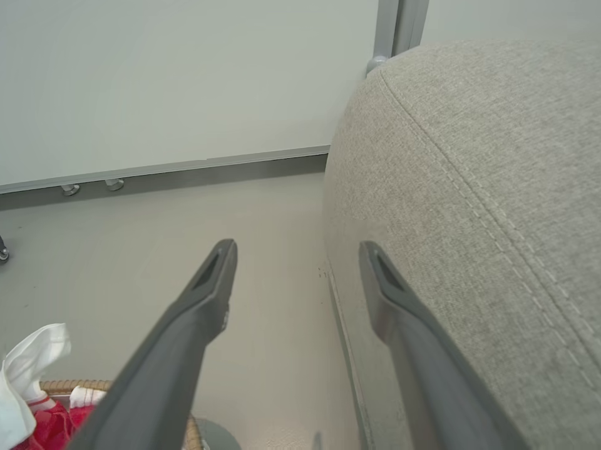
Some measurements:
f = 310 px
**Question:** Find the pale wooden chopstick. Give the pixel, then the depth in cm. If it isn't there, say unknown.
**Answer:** unknown

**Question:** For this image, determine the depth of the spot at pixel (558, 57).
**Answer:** 18.4 cm.

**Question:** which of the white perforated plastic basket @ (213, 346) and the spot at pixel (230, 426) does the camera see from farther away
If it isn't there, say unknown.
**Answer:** unknown

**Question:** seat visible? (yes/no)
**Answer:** Yes.

